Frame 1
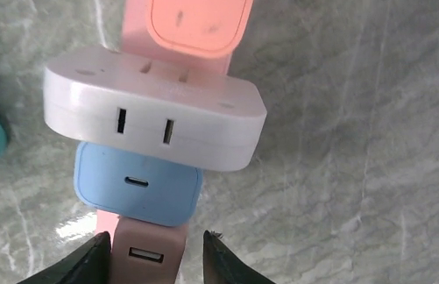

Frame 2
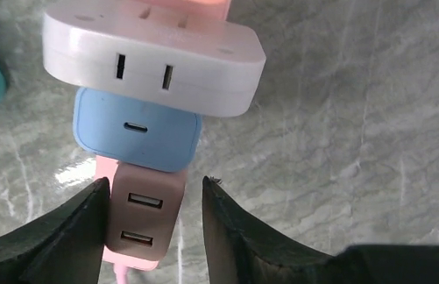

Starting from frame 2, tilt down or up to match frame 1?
up
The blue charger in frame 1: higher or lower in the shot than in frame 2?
lower
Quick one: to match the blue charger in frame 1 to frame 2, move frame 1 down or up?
up
